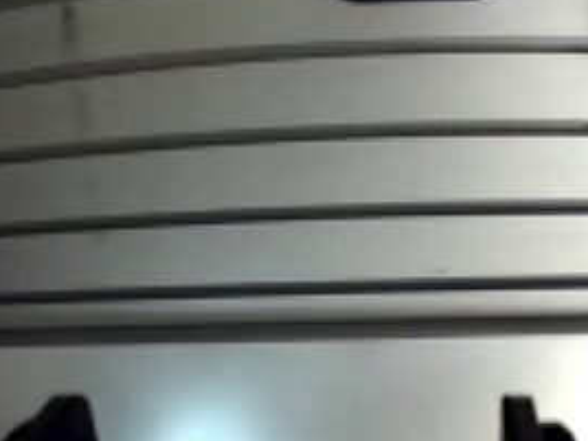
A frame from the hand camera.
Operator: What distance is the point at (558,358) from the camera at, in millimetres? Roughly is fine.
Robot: 514mm
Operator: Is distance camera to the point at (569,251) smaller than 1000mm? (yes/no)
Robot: yes
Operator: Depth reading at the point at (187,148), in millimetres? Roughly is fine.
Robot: 520mm
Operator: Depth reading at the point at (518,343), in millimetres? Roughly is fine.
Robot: 514mm
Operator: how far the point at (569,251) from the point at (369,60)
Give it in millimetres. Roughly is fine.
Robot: 170mm
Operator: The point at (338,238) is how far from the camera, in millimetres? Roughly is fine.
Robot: 523mm
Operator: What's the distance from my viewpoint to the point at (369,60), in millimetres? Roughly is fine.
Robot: 485mm
